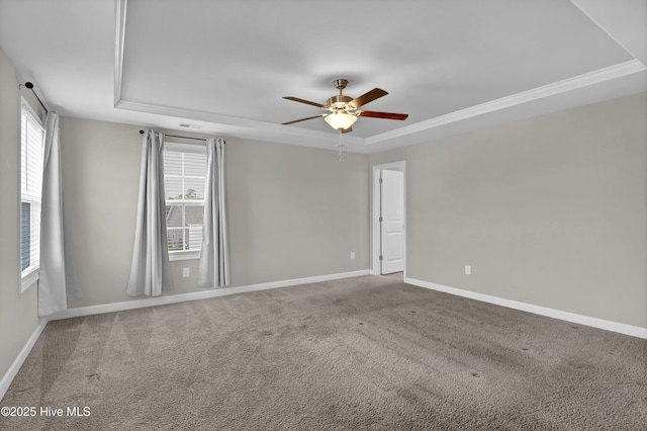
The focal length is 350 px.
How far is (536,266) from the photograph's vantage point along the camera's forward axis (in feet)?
13.9

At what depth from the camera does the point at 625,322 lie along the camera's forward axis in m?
3.52

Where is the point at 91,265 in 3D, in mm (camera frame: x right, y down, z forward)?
(-2813, 607, 4227)

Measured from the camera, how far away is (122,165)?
4.39 meters

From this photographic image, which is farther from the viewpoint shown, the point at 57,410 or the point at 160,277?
the point at 160,277

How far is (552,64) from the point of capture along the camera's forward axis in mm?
2965

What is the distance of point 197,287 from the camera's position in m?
4.94

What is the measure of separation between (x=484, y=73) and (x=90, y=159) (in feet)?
14.6

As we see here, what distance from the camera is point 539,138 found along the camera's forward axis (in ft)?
13.6

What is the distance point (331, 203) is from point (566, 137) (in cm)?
354

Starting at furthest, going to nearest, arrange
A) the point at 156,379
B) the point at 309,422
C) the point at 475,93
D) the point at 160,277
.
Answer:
the point at 160,277, the point at 475,93, the point at 156,379, the point at 309,422

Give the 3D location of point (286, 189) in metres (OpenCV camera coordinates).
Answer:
(-0.61, -0.42, 5.72)

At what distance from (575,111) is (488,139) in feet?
3.34

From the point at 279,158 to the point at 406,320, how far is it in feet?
10.4

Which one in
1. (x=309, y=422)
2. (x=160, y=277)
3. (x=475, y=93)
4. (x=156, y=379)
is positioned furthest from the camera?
(x=160, y=277)

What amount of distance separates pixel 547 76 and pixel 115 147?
482cm

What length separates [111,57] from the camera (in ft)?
8.39

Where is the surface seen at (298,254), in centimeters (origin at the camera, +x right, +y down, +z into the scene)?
(-42, 65, 585)

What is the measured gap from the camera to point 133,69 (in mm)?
3027

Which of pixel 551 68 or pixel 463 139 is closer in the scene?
pixel 551 68

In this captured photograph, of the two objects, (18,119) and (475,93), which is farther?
(475,93)

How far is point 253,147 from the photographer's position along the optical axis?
5383mm

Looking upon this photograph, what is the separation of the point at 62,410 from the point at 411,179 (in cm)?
509
